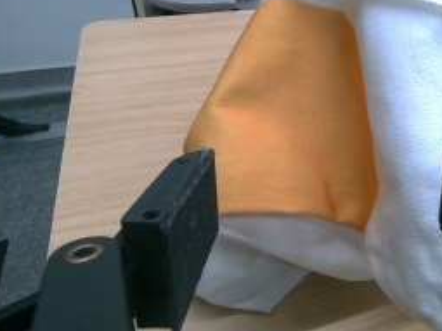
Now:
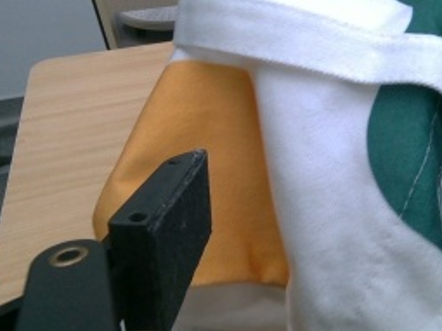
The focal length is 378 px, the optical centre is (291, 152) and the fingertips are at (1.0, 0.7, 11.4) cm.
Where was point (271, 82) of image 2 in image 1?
[378, 14]
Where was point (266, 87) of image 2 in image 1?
[372, 19]
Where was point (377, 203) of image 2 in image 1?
out of view
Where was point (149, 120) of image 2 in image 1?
[246, 51]
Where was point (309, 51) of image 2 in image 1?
out of view
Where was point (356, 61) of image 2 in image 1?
out of view
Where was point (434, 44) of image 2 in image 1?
out of view
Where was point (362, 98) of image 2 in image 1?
out of view
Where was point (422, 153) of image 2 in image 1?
out of view
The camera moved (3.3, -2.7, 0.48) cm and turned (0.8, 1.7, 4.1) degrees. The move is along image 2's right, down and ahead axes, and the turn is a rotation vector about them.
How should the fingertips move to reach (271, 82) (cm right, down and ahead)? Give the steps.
In image 1: (378, 14)
Lens distortion: small
Corrected for the turn = (378, 14) rotated by (-0.8, -1.7, -4.1) degrees = (356, 15)
Disparity in x = 356 − 271 = 85 px
Pixels from centre = 356 − 291 = 65 px
Depth = (focal length × move right − pixels from centre × move ahead) ÷ disparity = (378 × 3.3 − 65 × 0.48) ÷ 85 = (1247.4 − 31.2) ÷ 85 = 1216.2 ÷ 85 = 14.3 cm
Right of the camera = (x − centre x) × depth ÷ focal length = (271 − 291) × 14.3 ÷ 378 = -0.8 cm
Down from the camera = (y − centre y) × depth ÷ focal length = (82 − 152) × 14.3 ÷ 378 = -2.6 cm
From the fingertips = (right, down, depth) − fingertips = (-0.8, -2.6, 14.3) − (1.0, 0.7, 11.4) = (-1.8, -3.3, 2.9) cm
Would closing now pinch that exact spot? no
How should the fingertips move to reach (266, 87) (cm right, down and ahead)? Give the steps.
In image 1: (372, 19)
Lens distortion: small
Corrected for the turn = (372, 19) rotated by (-0.8, -1.7, -4.1) degrees = (351, 21)
Disparity in x = 351 − 266 = 85 px
Pixels from centre = 351 − 291 = 60 px
Depth = (focal length × move right − pixels from centre × move ahead) ÷ disparity = (378 × 3.3 − 60 × 0.48) ÷ 85 = (1247.4 − 28.8) ÷ 85 = 1218.6 ÷ 85 = 14.3 cm
Right of the camera = (x − centre x) × depth ÷ focal length = (266 − 291) × 14.3 ÷ 378 = -0.9 cm
Down from the camera = (y − centre y) × depth ÷ focal length = (87 − 152) × 14.3 ÷ 378 = -2.5 cm
From the fingertips = (right, down, depth) − fingertips = (-0.9, -2.5, 14.3) − (1.0, 0.7, 11.4) = (-1.9, -3.2, 2.9) cm
Would closing now pinch that exact spot? no
